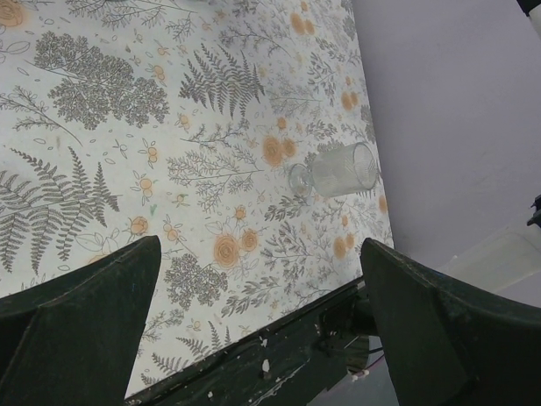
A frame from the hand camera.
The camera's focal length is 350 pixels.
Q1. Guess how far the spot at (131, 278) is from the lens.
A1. 116 mm.

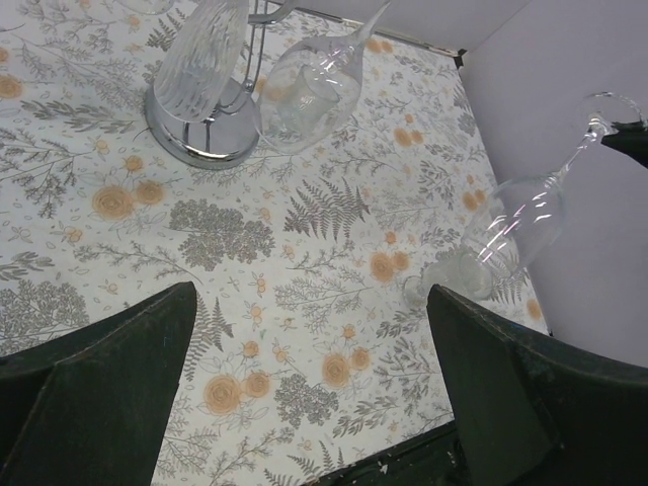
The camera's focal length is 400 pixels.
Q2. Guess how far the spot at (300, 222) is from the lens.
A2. 543 mm.

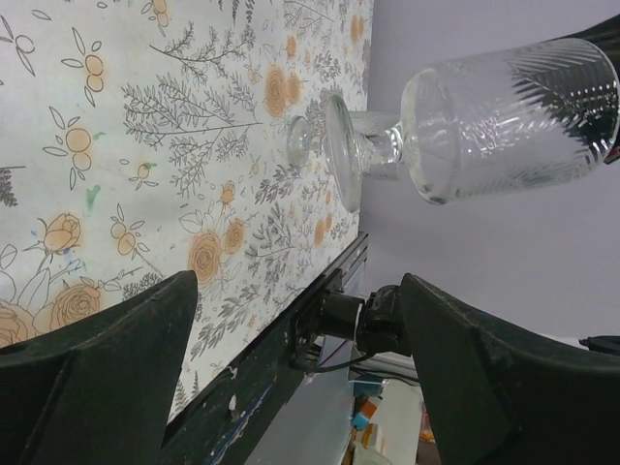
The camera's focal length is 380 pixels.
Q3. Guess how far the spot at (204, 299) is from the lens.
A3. 289 mm.

